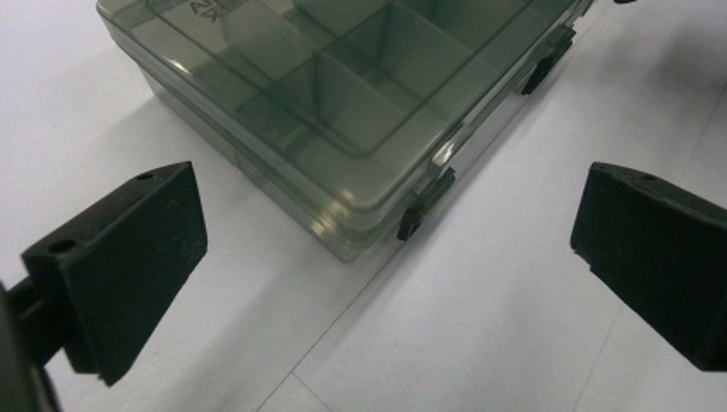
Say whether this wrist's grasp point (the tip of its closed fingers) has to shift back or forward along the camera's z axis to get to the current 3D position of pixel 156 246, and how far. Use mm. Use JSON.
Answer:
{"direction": "back", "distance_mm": 36}

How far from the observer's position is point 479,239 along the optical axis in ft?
0.56

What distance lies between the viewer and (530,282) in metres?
0.16

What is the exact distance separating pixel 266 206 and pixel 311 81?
56mm

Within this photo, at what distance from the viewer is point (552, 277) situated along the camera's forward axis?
0.17 m

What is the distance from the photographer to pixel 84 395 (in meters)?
0.12

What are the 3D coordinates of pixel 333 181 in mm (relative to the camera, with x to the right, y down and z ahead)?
(-10, -8, 122)

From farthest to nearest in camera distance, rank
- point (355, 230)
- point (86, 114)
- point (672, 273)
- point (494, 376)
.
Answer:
1. point (86, 114)
2. point (494, 376)
3. point (355, 230)
4. point (672, 273)

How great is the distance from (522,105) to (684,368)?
0.474 feet

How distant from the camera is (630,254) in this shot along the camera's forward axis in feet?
0.26

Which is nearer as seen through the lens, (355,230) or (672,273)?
(672,273)

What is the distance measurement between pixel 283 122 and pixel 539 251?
0.13 m

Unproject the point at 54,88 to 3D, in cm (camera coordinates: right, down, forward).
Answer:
(-14.3, -5.4, 17.0)

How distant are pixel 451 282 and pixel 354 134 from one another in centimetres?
7.6

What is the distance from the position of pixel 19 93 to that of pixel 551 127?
262 millimetres

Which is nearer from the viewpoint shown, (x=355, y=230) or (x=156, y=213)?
(x=156, y=213)

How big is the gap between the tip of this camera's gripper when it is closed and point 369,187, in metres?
0.02

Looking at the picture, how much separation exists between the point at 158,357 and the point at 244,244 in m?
0.05

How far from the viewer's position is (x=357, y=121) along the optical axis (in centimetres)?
13.6

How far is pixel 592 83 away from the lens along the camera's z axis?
0.23 m

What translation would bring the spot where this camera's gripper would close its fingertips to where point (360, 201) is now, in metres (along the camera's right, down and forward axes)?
(-0.006, 0.003, 0.012)

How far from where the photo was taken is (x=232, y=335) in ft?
0.45

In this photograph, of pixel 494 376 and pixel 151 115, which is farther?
pixel 151 115

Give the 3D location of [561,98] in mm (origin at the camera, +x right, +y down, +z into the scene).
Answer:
(116, -63, 217)

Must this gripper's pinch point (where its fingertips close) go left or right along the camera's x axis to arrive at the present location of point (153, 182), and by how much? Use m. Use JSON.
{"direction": "left", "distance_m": 0.047}

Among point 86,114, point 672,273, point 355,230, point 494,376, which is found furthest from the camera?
point 86,114

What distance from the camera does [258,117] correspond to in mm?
129
